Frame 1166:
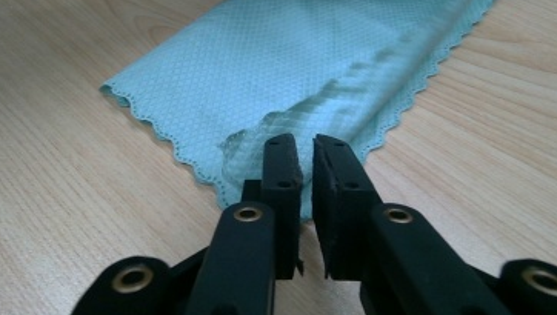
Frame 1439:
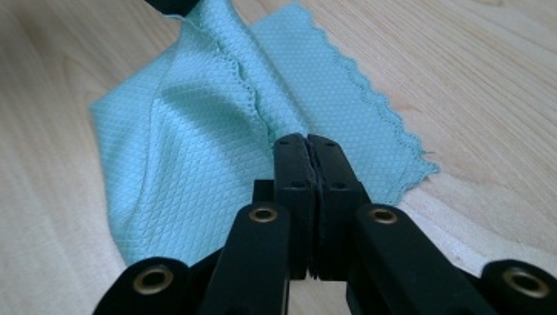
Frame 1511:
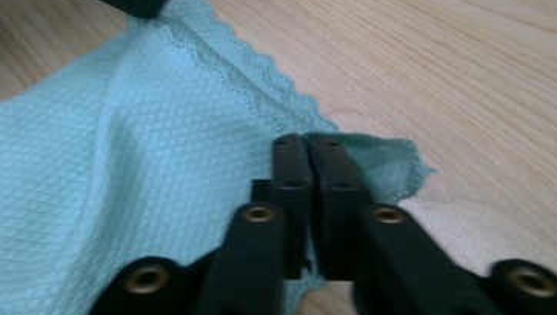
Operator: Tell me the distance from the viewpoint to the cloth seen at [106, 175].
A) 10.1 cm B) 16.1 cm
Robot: A
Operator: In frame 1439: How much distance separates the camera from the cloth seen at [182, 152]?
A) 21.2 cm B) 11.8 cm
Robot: B
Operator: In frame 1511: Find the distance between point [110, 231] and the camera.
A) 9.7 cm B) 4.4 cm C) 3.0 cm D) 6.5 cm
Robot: A
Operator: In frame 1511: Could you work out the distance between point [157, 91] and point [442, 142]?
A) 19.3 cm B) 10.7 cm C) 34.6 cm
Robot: B
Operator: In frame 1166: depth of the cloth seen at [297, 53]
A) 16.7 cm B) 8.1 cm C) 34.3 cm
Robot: A
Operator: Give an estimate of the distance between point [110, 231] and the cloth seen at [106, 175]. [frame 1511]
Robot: 1.7 cm.
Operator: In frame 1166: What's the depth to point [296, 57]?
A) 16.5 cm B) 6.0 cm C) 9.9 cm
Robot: A
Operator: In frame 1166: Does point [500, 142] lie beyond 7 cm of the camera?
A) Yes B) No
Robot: A
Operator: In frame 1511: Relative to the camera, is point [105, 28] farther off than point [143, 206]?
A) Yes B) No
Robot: A
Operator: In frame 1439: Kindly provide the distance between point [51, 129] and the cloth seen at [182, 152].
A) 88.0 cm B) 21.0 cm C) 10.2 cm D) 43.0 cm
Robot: C
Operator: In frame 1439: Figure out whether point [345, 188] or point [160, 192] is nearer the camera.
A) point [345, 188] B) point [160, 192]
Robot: A
